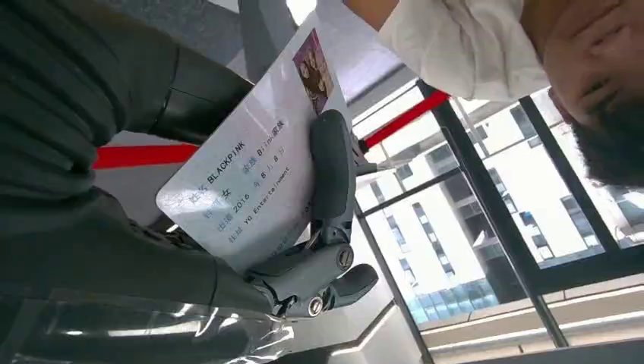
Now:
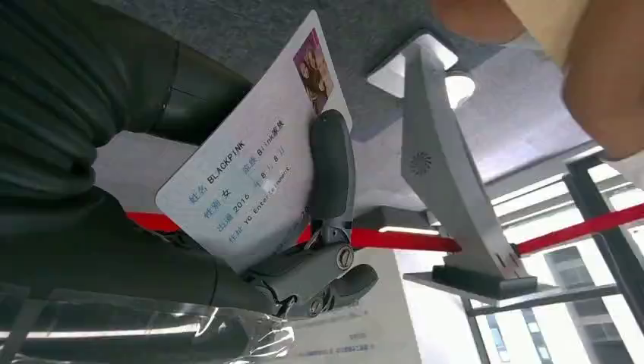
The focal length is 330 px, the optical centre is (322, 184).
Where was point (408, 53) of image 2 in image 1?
out of view
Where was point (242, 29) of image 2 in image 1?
out of view
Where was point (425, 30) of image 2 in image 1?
out of view
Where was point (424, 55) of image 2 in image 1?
out of view
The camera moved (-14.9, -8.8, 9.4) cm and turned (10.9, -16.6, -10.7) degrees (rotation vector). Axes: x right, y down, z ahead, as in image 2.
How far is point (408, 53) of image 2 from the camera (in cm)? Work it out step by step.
Match in image 1: out of view, so can't triangulate
Depth ≈ 130.5 cm
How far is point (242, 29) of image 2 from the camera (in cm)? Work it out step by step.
Match in image 1: out of view, so can't triangulate
Depth ≈ 107.1 cm
